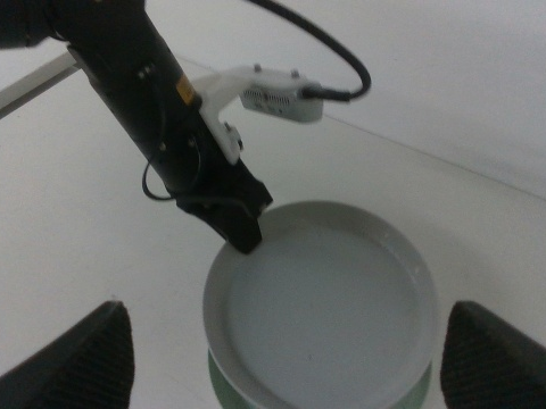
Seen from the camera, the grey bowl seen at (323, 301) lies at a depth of 41 cm.
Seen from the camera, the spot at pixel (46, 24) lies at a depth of 27 cm.
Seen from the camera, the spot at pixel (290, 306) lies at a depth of 40 cm.
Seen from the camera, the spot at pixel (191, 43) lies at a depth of 74 cm.
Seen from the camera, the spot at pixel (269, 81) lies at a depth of 35 cm.
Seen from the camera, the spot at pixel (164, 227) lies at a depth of 56 cm.
